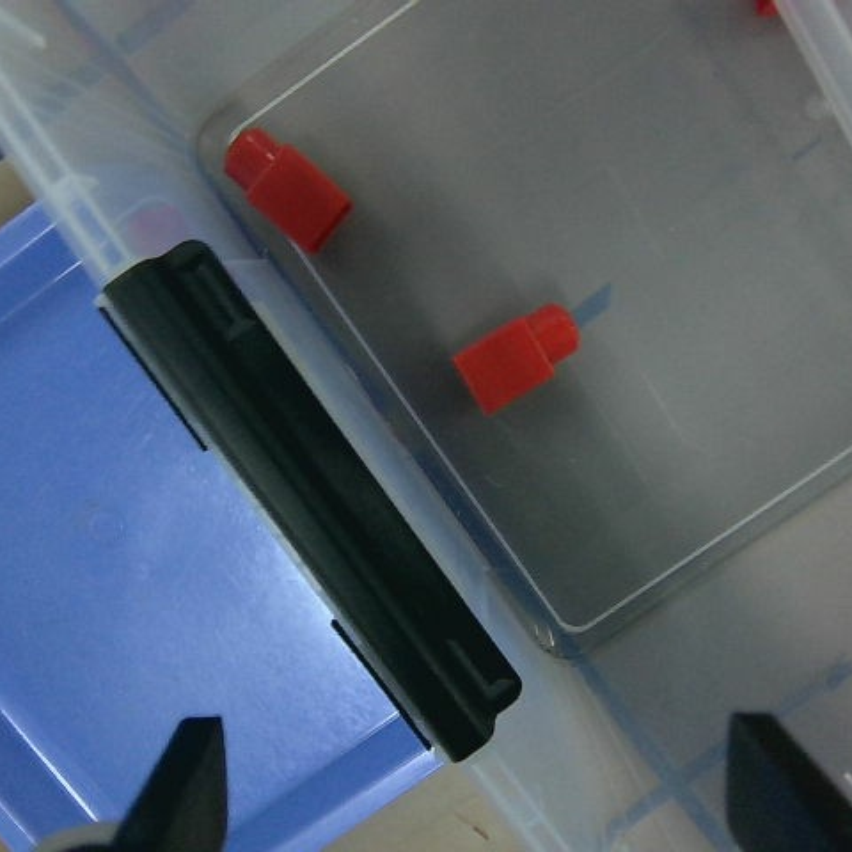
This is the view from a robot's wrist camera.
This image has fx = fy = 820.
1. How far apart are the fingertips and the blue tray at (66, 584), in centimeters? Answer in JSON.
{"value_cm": 32.9}
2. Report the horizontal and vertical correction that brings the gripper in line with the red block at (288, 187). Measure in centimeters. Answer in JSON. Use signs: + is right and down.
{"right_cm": -7.0, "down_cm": -14.3}
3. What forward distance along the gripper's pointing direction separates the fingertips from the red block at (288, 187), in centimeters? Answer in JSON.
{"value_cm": 22.3}
